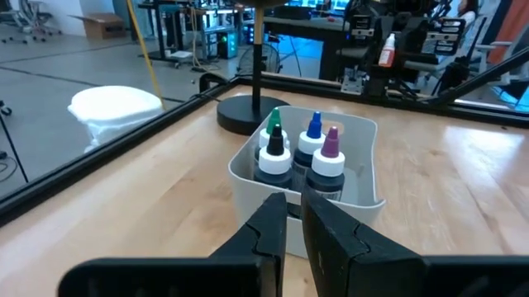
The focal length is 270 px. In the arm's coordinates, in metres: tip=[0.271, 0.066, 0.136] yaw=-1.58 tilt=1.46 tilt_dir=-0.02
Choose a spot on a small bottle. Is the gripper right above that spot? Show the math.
Small bottle: at (326, 178)
Where the gripper would land: below the image
Error right in the image ≈ 0.045 m
Error up in the image ≈ 0.107 m
Image right, in the arm's axes = (cos(yaw), sin(yaw)) = (cos(-1.58), sin(-1.58)) = (-0.009, -1.000)
Image up, in the arm's axes = (-sin(yaw), cos(yaw)) = (1.000, -0.009)
Move = error right × image right + error up × image up = 0.045 × (-0.009, -1.000) + 0.107 × (1.000, -0.009) = (0.107, -0.046) m
Goal = tip + move = (0.271, 0.066) + (0.107, -0.046) = (0.378, 0.020) m
Length of the move = √(0.107² + (-0.046)²) = 0.116 m
Lined up (within 0.02 m)? 0.116 ≥ 0.02, so no
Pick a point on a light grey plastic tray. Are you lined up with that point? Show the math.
Light grey plastic tray: at (254, 194)
Where the gripper would land: below the image
Error right in the image ≈ -0.016 m
Error up in the image ≈ 0.100 m
Image right, in the arm's axes = (cos(yaw), sin(yaw)) = (cos(-1.58), sin(-1.58)) = (-0.009, -1.000)
Image up, in the arm's axes = (-sin(yaw), cos(yaw)) = (1.000, -0.009)
Move = error right × image right + error up × image up = -0.016 × (-0.009, -1.000) + 0.100 × (1.000, -0.009) = (0.100, 0.015) m
Goal = tip + move = (0.271, 0.066) + (0.100, 0.015) = (0.371, 0.081) m
Length of the move = √(0.100² + 0.015²) = 0.101 m
Lined up (within 0.02 m)? 0.101 ≥ 0.02, so no
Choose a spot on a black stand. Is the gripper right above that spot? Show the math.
Black stand: at (243, 112)
Where the gripper would land: below the image
Error right in the image ≈ -0.048 m
Error up in the image ≈ 0.393 m
Image right, in the arm's axes = (cos(yaw), sin(yaw)) = (cos(-1.58), sin(-1.58)) = (-0.009, -1.000)
Image up, in the arm's axes = (-sin(yaw), cos(yaw)) = (1.000, -0.009)
Move = error right × image right + error up × image up = -0.048 × (-0.009, -1.000) + 0.393 × (1.000, -0.009) = (0.393, 0.044) m
Goal = tip + move = (0.271, 0.066) + (0.393, 0.044) = (0.664, 0.110) m
Length of the move = √(0.393² + 0.044²) = 0.395 m
Lined up (within 0.02 m)? 0.395 ≥ 0.02, so no
